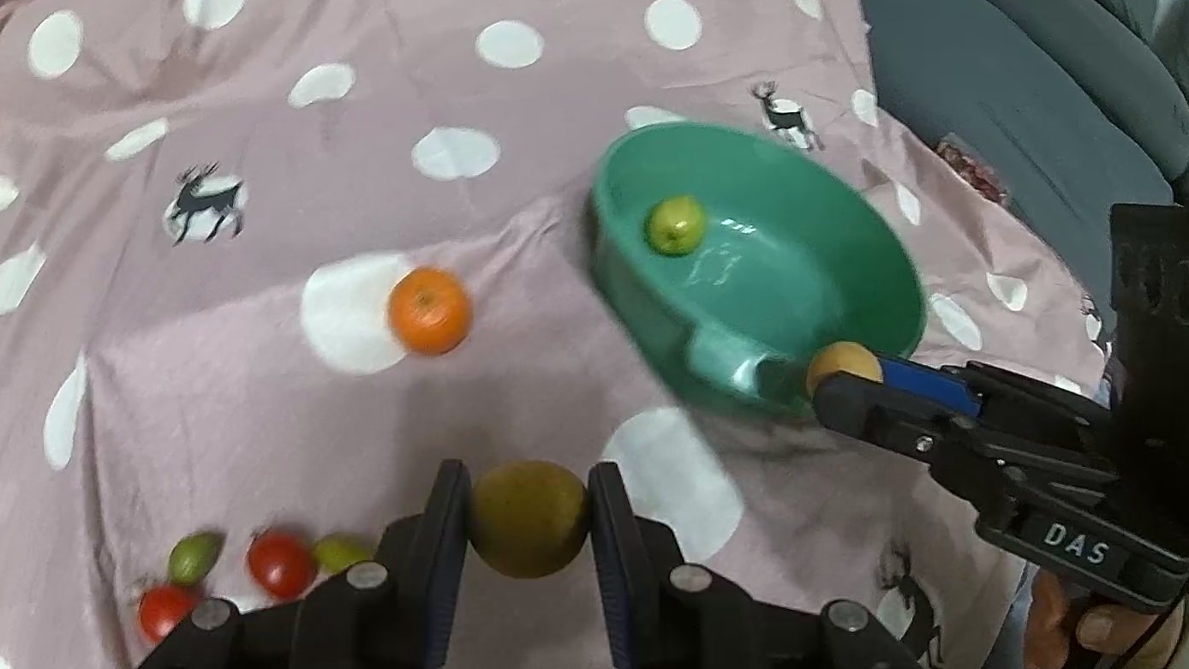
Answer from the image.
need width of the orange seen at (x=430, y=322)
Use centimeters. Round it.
4 centimeters
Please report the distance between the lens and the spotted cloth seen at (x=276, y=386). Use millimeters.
250 millimeters
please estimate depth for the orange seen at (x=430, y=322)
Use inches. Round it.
10 inches
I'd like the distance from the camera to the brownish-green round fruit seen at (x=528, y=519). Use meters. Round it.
0.10 meters
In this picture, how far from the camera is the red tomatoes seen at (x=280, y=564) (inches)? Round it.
7 inches
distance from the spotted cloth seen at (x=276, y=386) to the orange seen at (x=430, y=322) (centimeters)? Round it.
9 centimeters
